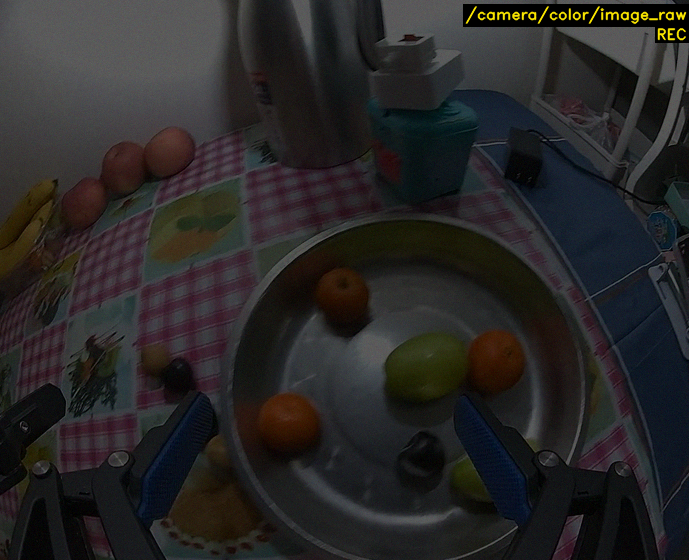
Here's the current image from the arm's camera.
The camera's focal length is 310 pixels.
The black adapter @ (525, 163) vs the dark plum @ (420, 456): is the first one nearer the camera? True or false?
False
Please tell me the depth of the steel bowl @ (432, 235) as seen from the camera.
226 millimeters
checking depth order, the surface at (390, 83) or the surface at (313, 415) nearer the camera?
The surface at (313, 415)
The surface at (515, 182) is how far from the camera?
291 millimeters
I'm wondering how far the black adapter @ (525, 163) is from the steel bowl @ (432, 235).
160 millimeters
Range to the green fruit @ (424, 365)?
162 millimeters
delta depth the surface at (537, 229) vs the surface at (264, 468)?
107 millimeters
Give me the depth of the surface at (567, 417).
143 millimeters
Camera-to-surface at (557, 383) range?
163 millimeters
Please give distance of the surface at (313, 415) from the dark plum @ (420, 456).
66 millimeters
